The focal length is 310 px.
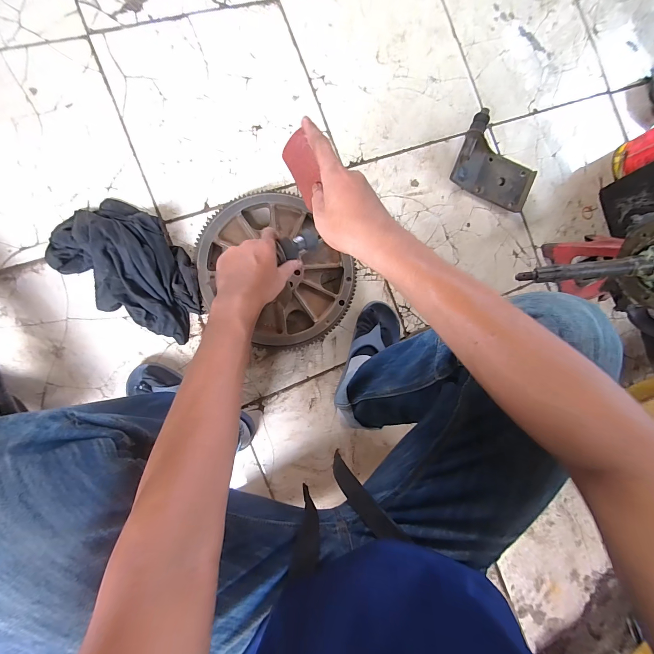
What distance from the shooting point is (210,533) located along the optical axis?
21.7cm

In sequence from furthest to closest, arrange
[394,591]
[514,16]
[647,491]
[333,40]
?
[514,16] > [333,40] > [394,591] > [647,491]

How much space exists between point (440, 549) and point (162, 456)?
0.984 feet

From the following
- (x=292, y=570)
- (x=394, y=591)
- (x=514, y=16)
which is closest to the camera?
(x=394, y=591)

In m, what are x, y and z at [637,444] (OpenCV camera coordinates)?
(0.187, 0.071, 0.186)

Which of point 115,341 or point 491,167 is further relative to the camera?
point 491,167

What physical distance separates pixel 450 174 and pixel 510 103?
262 mm

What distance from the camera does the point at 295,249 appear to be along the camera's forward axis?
0.434 m

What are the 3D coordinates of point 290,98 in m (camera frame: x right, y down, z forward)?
(-0.079, -0.499, 0.675)

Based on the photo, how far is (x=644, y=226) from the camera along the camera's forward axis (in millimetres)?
477

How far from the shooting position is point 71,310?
23.12 inches

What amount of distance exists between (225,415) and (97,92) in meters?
0.735

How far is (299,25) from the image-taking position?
0.683 m

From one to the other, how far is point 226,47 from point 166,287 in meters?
0.528

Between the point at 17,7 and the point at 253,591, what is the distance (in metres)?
1.038

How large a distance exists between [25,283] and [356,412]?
662 mm

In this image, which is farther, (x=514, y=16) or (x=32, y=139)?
(x=514, y=16)

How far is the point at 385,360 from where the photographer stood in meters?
0.507

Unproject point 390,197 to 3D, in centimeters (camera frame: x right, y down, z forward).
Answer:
(14.8, -30.1, 71.7)

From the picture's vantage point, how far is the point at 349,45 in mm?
699

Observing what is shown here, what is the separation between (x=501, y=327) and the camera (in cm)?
22.5

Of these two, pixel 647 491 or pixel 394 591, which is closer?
pixel 647 491

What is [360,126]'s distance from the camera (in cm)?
69.7
